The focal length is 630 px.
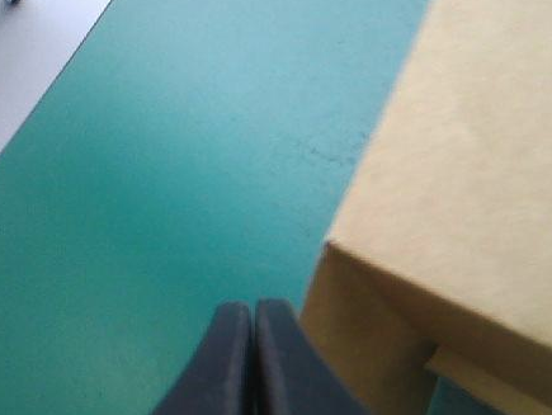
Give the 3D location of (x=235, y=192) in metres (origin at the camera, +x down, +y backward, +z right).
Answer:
(-0.011, -0.456, -0.030)

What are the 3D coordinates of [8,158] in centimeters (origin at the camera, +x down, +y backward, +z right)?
(-4.5, -55.4, -24.1)

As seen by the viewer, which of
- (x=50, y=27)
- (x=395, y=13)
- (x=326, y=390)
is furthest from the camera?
(x=50, y=27)

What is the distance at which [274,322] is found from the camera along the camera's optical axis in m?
0.105

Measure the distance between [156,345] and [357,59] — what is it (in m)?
0.249

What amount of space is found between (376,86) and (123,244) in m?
0.224

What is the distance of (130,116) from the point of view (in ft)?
1.670

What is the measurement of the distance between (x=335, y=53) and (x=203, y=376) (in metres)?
0.381

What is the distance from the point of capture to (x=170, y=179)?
18.91 inches

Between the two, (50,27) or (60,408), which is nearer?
(60,408)

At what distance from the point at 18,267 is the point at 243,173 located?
21.8 centimetres

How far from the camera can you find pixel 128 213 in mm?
489

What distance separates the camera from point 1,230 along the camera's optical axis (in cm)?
53.9

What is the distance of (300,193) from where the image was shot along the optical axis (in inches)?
17.15

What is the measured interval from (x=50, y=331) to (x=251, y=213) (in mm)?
193

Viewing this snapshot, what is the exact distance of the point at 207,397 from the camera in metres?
0.084

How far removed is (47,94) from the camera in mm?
551

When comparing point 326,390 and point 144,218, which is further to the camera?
point 144,218

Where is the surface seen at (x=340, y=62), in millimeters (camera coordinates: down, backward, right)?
(-102, -439, 45)

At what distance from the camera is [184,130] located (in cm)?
48.4

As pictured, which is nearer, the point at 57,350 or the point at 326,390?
the point at 326,390

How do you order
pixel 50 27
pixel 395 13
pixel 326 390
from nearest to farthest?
pixel 326 390 → pixel 395 13 → pixel 50 27

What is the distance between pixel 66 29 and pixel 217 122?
1.191m
